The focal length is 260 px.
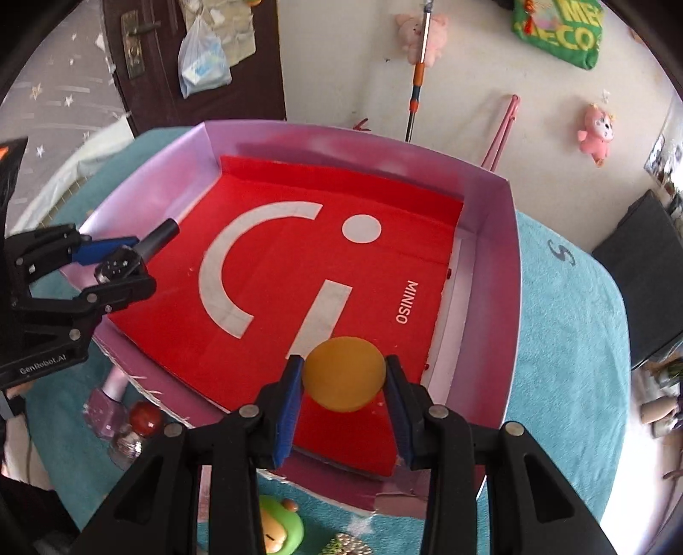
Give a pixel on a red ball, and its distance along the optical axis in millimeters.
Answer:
(145,419), 116 millimeters

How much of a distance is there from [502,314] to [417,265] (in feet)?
0.28

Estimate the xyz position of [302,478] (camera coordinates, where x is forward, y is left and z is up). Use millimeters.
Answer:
(101, 19, -86)

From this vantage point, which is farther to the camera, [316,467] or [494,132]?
[494,132]

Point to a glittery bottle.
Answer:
(126, 444)

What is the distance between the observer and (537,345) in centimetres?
16.2

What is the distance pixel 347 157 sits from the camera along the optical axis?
20.2cm

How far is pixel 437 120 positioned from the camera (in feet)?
2.84

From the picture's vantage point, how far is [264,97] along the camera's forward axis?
944mm

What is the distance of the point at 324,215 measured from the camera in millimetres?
220

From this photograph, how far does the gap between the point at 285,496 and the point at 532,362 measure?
0.633ft

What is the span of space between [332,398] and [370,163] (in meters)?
0.18

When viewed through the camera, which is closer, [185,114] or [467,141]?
[185,114]

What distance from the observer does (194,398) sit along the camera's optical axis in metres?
0.14

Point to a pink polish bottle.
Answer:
(109, 401)

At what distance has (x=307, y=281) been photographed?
18.8cm

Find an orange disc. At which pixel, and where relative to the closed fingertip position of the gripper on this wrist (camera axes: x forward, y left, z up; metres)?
[344, 374], offset (-0.021, 0.000, 0.003)

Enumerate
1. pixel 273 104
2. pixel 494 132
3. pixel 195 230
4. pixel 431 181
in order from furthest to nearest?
pixel 273 104, pixel 494 132, pixel 195 230, pixel 431 181

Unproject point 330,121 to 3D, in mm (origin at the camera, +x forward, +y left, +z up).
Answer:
(1100, 61, 878)

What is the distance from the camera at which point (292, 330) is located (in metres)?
0.17

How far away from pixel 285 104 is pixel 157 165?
4.172 feet

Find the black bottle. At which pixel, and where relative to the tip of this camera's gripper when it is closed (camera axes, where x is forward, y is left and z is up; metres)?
[141,251], offset (0.015, 0.144, 0.068)
